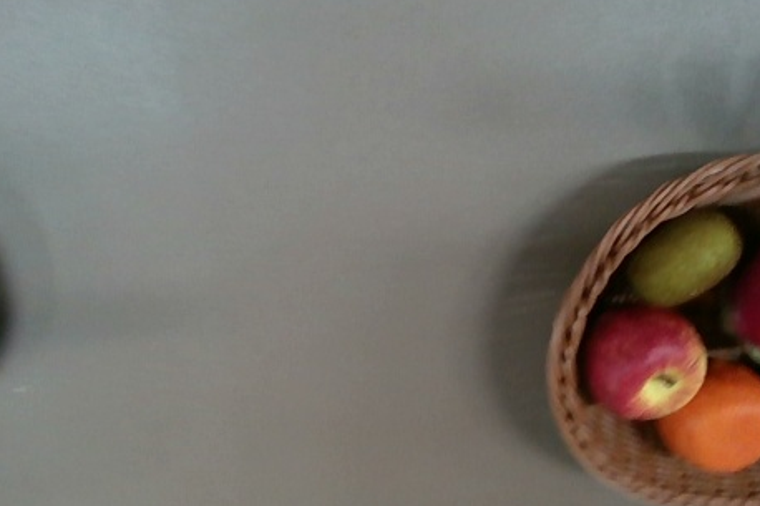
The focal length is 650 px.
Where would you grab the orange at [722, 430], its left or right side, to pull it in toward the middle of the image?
left
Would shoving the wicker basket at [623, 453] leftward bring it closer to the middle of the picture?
yes
